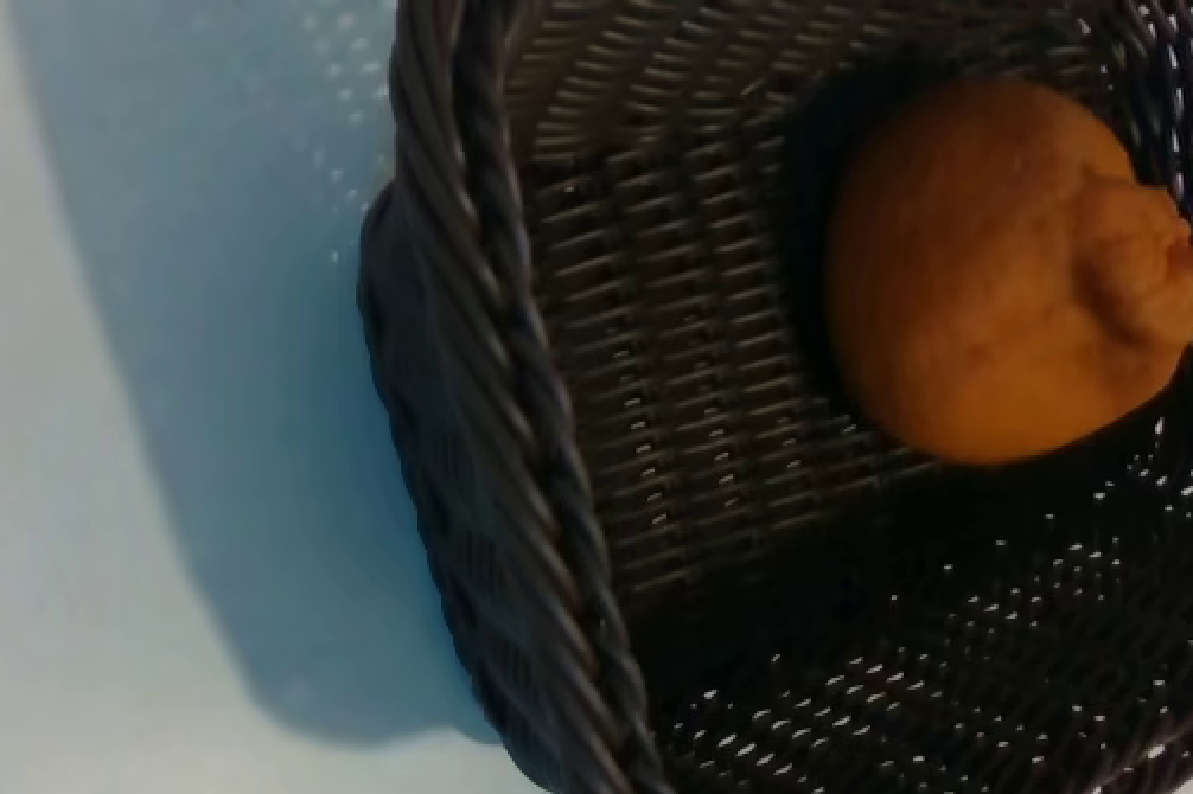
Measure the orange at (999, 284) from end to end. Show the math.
Actual span ≈ 10.0 cm
Endpoints: (869, 138), (1118, 418)
Span in the image = sqrt((1118 - 869)^2 + (418 - 138)^2) = 375 px
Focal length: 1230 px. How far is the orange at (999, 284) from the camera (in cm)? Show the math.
Distance = focal length * actual span / span in the image = 1230 * 10.0 / 375 = 32.8 cm
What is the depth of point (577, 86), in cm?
27.7
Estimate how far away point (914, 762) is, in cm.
30.5
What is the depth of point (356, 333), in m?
0.301
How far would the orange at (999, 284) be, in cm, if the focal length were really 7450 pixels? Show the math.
Distance = focal length * actual span / span in the image = 7450 * 10.0 / 375 = 198.7 cm
